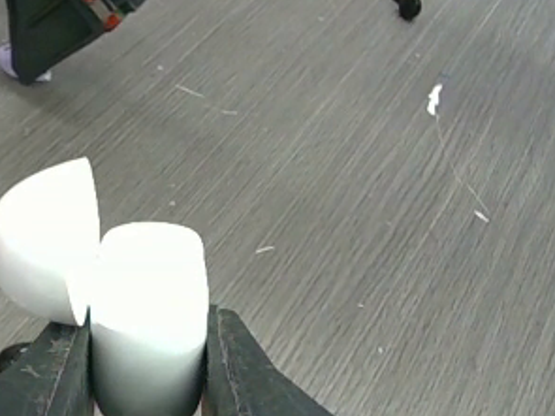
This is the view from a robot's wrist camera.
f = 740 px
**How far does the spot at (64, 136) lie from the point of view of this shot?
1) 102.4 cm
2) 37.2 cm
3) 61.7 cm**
2)

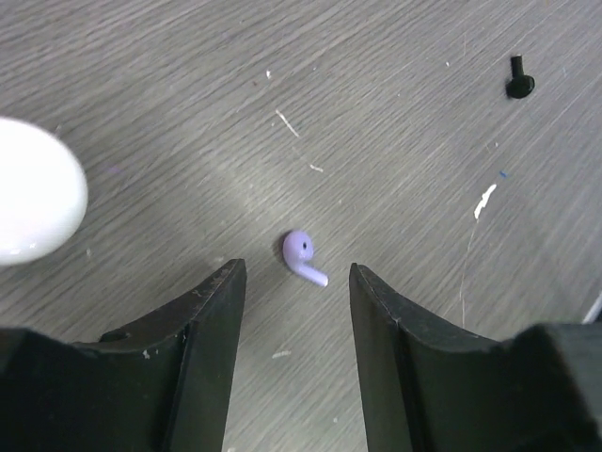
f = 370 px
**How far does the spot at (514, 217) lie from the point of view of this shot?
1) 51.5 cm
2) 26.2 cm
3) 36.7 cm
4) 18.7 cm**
2)

